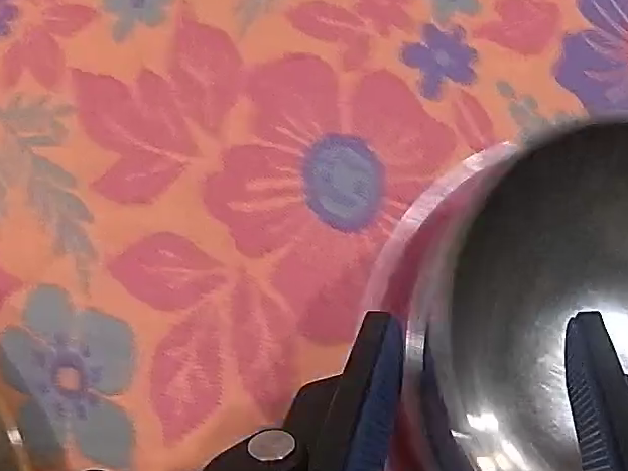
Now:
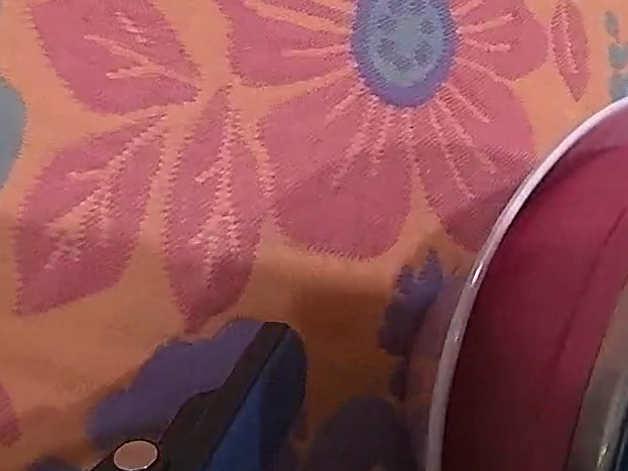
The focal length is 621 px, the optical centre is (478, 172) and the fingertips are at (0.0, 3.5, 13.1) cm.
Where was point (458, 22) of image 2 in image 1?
[378, 153]
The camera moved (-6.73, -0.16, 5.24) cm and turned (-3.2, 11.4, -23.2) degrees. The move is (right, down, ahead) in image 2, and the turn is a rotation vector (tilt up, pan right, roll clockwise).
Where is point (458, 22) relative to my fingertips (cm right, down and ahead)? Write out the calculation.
Same point in image 1: (378, 153)
Lens distortion: small
With the camera's turn undone = (378, 153) rotated by (3.2, -11.4, 23.2) degrees = (272, 51)
Parallax in x = 272 - 458 = -186 px
Pixels from centre = 272 - 478 = -206 px
Depth = (focal length × move right - pixels from centre × move ahead) / parallax = (621 × (-6.73) - (-206) × 5.24) / (-186) = (-4179.33 - (-1079.44)) / (-186) = -3099.89 / (-186) = 16.7 cm
Right of the camera = (x - centre x) × depth / focal length = (458 - 478) × 16.7 / 621 = -0.5 cm
Down from the camera = (y - centre y) × depth / focal length = (22 - 172) × 16.7 / 621 = -4.0 cm
Offset = (right, down, depth) - fingertips = (-0.5, -4.0, 16.7) - (0.0, 3.5, 13.1) = (-0.5, -7.5, 3.6) cm
If I closed now, would that point be between the fingertips? no
